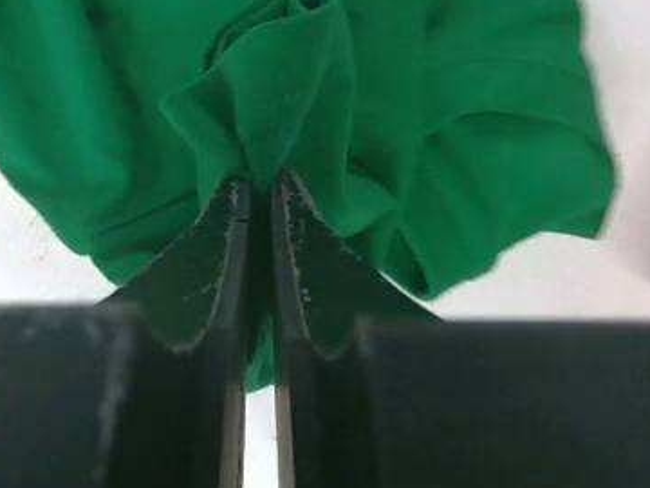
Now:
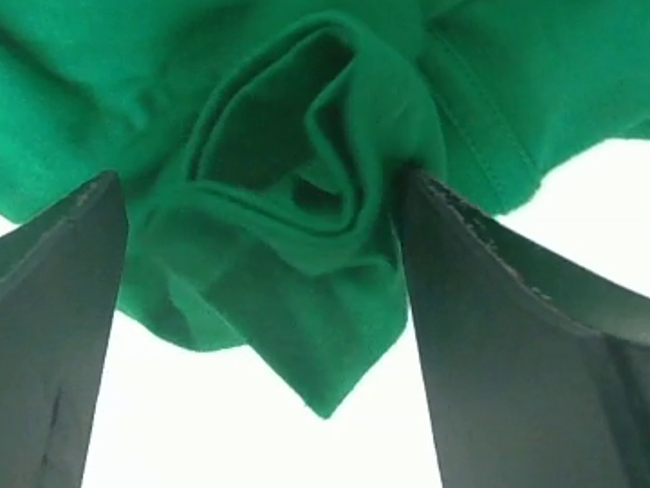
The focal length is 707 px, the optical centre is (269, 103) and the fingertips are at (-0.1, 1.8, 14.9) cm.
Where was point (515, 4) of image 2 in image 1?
[488, 127]
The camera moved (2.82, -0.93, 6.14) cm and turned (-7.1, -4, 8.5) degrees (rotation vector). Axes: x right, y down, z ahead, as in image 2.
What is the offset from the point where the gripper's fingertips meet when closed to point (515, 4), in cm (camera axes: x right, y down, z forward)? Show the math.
Match in image 1: (488, 127)
Lens distortion: small
With the camera's turn undone = (488, 127) rotated by (7.1, 4, -8.5) degrees = (539, 2)
Parallax in x = 539 - 515 = 24 px
Pixels from centre = 539 - 269 = 270 px
Depth = (focal length * move right - pixels from centre * move ahead) / parallax = (707 * 2.82 - 270 * 6.14) / 24 = (1993.74 - 1657.8) / 24 = 335.94 / 24 = 14.0 cm
Right of the camera = (x - centre x) * depth / focal length = (515 - 269) * 14.0 / 707 = 4.9 cm
Down from the camera = (y - centre y) * depth / focal length = (4 - 103) * 14.0 / 707 = -2.0 cm
From the fingertips = (right, down, depth) - fingertips = (4.9, -2.0, 14.0) - (-0.1, 1.8, 14.9) = (5.0, -3.8, -0.9) cm
Between the fingers? no
